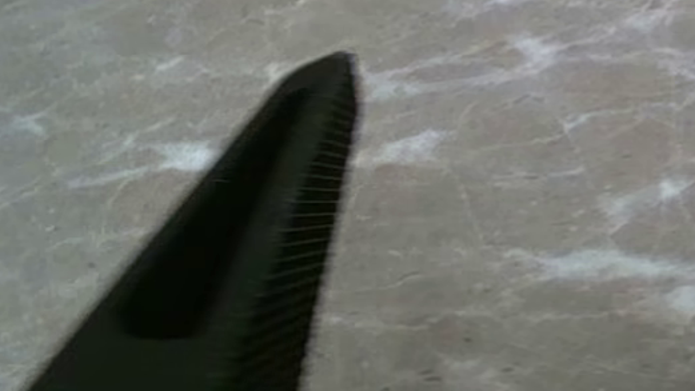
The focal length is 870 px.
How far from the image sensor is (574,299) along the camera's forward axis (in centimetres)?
16.9

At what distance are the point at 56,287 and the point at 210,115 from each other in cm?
5.3

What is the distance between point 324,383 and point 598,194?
0.068 meters

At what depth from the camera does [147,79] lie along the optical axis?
24.6 cm

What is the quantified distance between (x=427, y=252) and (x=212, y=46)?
9.6cm

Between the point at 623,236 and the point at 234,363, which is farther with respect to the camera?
the point at 623,236

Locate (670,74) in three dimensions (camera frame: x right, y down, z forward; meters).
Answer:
(0.077, -0.029, 0.196)

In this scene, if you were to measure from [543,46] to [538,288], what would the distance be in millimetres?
71

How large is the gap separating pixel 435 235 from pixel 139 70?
0.104m

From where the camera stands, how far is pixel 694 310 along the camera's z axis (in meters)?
0.160

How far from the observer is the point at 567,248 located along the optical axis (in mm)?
176

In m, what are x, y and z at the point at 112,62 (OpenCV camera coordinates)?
(-0.061, -0.037, 0.254)

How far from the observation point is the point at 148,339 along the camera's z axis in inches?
3.38

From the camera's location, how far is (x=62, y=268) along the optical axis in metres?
0.212

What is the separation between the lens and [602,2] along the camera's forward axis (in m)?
0.217

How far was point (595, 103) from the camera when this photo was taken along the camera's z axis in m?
0.197

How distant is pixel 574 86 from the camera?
0.203 meters

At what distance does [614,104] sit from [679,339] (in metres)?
0.062

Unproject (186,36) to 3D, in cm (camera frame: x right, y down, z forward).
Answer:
(-4.2, -4.4, 25.3)
